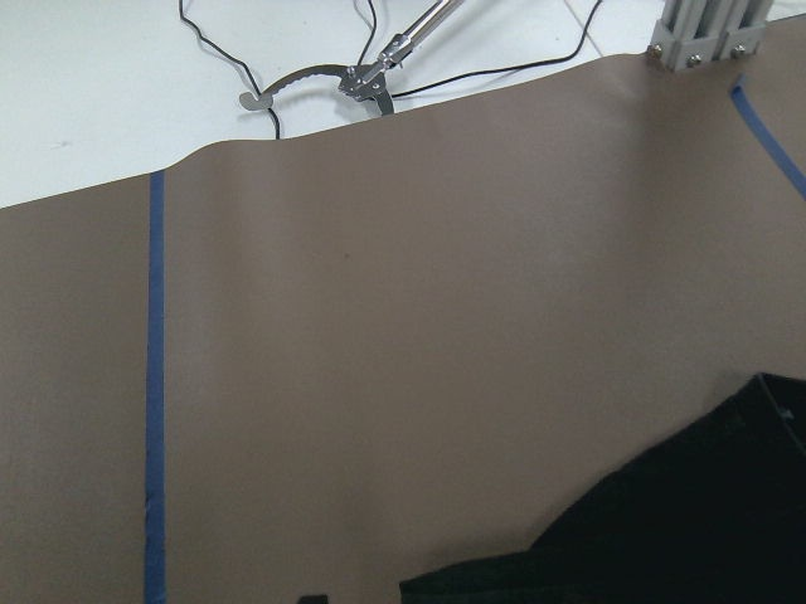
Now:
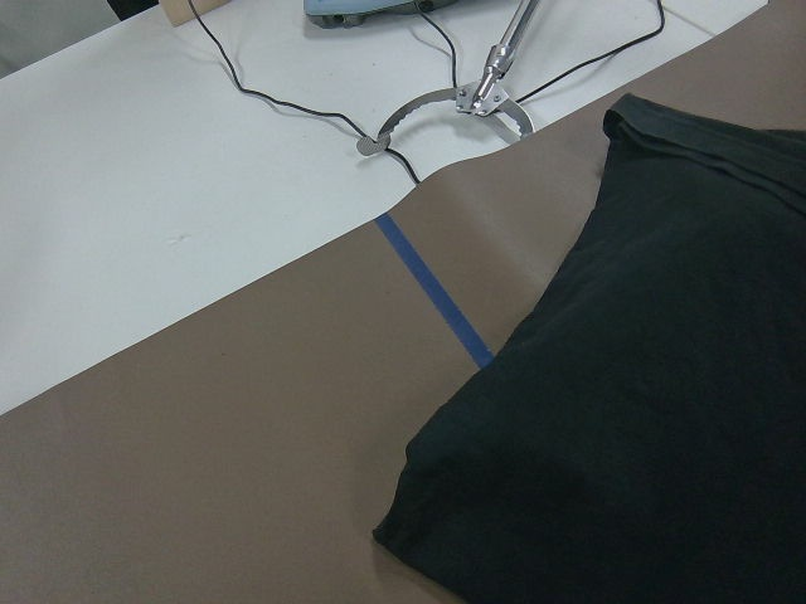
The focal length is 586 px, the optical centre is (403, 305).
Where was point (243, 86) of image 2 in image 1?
[185, 13]
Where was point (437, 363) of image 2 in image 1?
[122, 313]
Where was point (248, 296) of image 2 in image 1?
[20, 212]
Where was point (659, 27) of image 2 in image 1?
[571, 53]
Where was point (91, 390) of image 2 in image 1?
out of view
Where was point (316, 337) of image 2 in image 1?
[48, 264]
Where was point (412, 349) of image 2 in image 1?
[110, 296]
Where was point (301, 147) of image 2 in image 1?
[201, 87]
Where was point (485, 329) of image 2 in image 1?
[174, 296]
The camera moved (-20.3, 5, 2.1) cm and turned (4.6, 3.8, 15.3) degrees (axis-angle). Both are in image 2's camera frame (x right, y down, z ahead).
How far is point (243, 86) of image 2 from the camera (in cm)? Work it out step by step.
Same point in image 1: (185, 13)
Lens distortion: small
Without the rotation = (185, 13) rotated by (-4.6, -3.8, -15.3) degrees = (84, 133)
Parallax in x = 84 - 243 = -159 px
Pixels from centre = 84 - 403 = -319 px
Depth = (focal length * move right - pixels from centre * move ahead) / parallax = (586 * (-20.3) - (-319) * 2.1) / (-159) = (-11895.8 - (-669.9)) / (-159) = -11225.9 / (-159) = 70.6 cm
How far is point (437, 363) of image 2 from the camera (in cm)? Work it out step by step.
Same point in image 1: (122, 313)
Lens distortion: small
Without the rotation = (122, 313) rotated by (-4.6, -3.8, -15.3) degrees = (89, 443)
Parallax in x = 89 - 437 = -348 px
Pixels from centre = 89 - 403 = -314 px
Depth = (focal length * move right - pixels from centre * move ahead) / parallax = (586 * (-20.3) - (-314) * 2.1) / (-348) = (-11895.8 - (-659.4)) / (-348) = -11236.4 / (-348) = 32.3 cm
